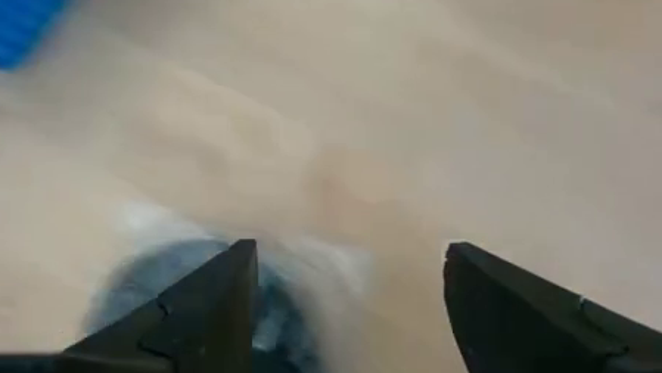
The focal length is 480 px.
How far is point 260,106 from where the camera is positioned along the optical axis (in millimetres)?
164

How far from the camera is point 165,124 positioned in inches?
6.56

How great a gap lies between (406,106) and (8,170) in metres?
0.147

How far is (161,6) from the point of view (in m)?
0.174

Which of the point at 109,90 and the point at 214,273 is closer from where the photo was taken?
the point at 214,273

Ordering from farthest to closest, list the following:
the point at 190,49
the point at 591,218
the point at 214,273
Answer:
the point at 190,49, the point at 591,218, the point at 214,273

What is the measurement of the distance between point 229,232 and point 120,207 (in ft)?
0.135

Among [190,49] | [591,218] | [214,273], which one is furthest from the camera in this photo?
[190,49]

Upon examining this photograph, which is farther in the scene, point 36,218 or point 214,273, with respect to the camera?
point 36,218

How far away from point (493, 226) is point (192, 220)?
0.319 ft

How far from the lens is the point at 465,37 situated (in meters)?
0.160

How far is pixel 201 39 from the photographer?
170mm

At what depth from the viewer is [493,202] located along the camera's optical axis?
151 millimetres

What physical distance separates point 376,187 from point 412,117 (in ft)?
0.086

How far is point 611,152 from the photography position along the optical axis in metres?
0.150

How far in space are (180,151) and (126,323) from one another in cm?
10.7

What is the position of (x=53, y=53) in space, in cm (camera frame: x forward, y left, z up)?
(17.6, 10.7, 5.1)

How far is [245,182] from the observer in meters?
0.160

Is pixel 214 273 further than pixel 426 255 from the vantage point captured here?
No

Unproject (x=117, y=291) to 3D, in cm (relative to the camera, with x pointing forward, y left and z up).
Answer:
(15.9, 7.3, -3.6)

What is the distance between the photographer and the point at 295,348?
5.87 inches

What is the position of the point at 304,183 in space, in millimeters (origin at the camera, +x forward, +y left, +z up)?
(158, 9, 1)
